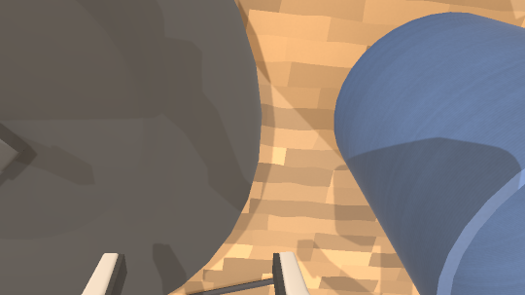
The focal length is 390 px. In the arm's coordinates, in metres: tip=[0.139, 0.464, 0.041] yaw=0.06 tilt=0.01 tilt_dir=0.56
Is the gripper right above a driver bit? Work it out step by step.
Driver bit: pixel (228, 289)
Going straight down, the gripper lands at: (202, 217)
Gap right in the picture ≈ 0.011 m
Gap up in the picture ≈ -0.055 m
Picture right, in the arm's axes = (cos(yaw), sin(yaw)) = (cos(0.06), sin(0.06)) = (0.998, 0.060)
Picture up, in the arm's axes = (-sin(yaw), cos(yaw)) = (-0.060, 0.998)
Move = gap right · picture right + gap up · picture up = 0.011 · (0.998, 0.060) + (-0.055) · (-0.060, 0.998) = (0.014, -0.054) m
Target = tip + move = (0.139, 0.464) + (0.014, -0.054) = (0.153, 0.410) m
Length of the move = √(0.014² + (-0.054)²) = 0.056 m
Lined up (within 0.02 m)? 0.056 ≥ 0.02, so no
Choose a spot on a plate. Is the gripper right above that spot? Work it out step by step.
Plate: pixel (89, 101)
Going straight down, the gripper lands at: (202, 217)
Gap right in the picture ≈ -0.042 m
Gap up in the picture ≈ 0.048 m
Picture right, in the arm's axes = (cos(yaw), sin(yaw)) = (cos(0.06), sin(0.06)) = (0.998, 0.060)
Picture up, in the arm's axes = (-sin(yaw), cos(yaw)) = (-0.060, 0.998)
Move = gap right · picture right + gap up · picture up = -0.042 · (0.998, 0.060) + 0.048 · (-0.060, 0.998) = (-0.045, 0.045) m
Target = tip + move = (0.139, 0.464) + (-0.045, 0.045) = (0.094, 0.509) m
Length of the move = √((-0.045)² + 0.045²) = 0.064 m
Lined up (within 0.02 m)? 0.064 ≥ 0.02, so no
